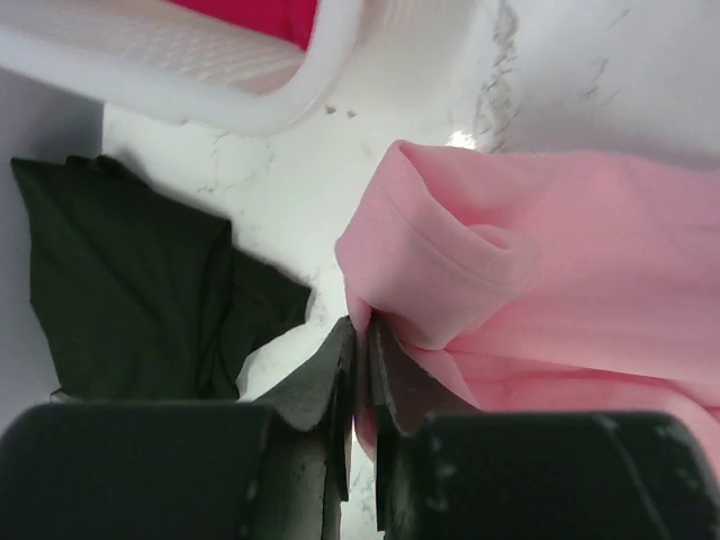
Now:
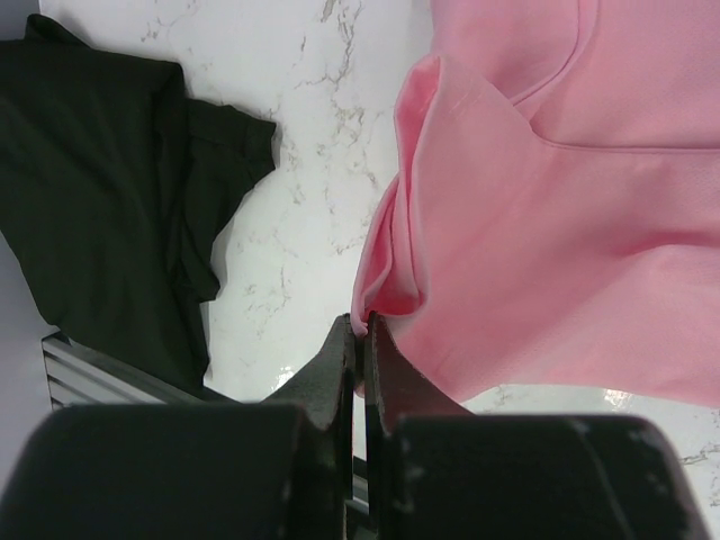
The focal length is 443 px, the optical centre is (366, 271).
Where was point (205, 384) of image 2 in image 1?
hidden
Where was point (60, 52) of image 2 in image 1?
[122, 191]
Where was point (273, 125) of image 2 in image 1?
[309, 290]
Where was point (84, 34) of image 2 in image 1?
[143, 170]
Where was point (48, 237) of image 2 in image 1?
[86, 337]
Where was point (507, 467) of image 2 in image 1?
on the gripper
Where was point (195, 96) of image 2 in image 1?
[239, 247]
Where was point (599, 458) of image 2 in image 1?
on the gripper
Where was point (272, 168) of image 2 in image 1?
[303, 322]
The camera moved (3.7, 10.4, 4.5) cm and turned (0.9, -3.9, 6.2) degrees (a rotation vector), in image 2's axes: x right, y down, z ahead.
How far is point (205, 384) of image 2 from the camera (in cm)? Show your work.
Match in image 1: hidden, so can't triangulate
Estimated depth ≈ 35.4 cm
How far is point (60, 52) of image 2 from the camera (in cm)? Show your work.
Match in image 1: (122, 191)
Lens distortion: small
With the camera's turn undone = (122, 191) rotated by (-0.9, 3.9, -6.2) degrees = (154, 225)
Parallax in y = 225 - 52 = 173 px
Pixels from centre = 225 - 271 = -46 px
Depth = (focal length · move down - pixels from centre · move ahead) / parallax = (443 · 10.4 - (-46) · 4.5) / 173 = (4607.2 - (-207)) / 173 = 4814.2 / 173 = 27.8 cm
